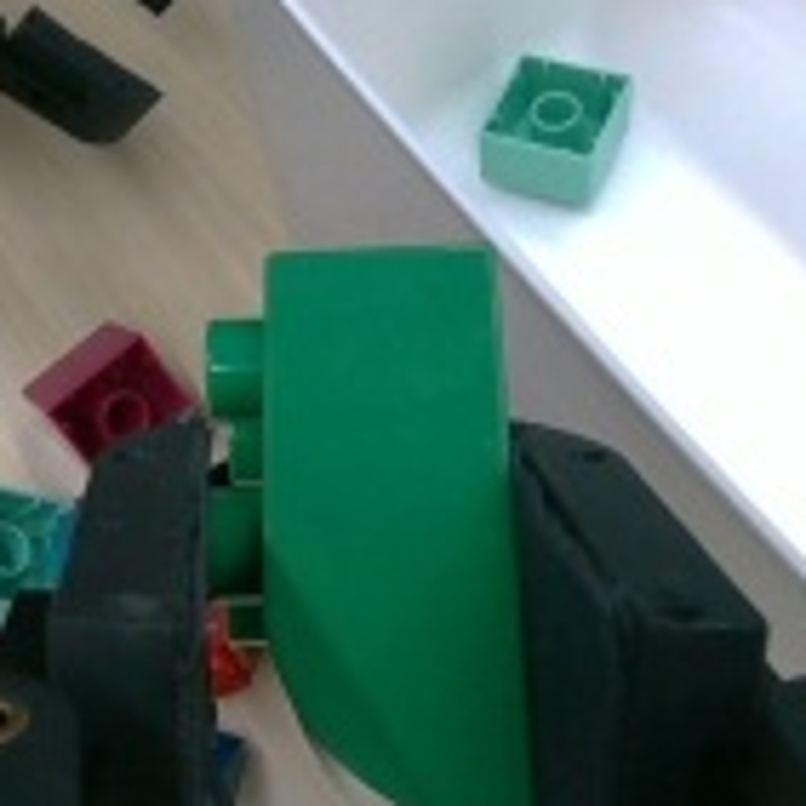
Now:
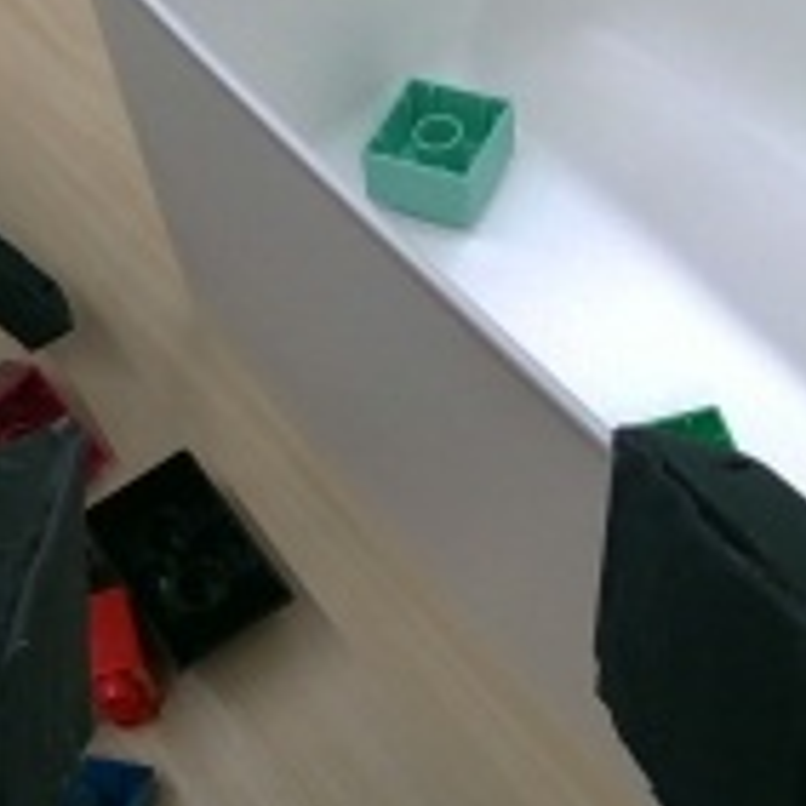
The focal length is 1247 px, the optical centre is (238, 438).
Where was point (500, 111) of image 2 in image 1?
[619, 88]
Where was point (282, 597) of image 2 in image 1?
hidden
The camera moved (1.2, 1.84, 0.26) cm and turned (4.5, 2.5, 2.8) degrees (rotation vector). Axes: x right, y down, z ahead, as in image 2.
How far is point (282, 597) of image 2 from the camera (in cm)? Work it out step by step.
Match in image 1: hidden, so can't triangulate
Depth by eye ≈ 28.2 cm
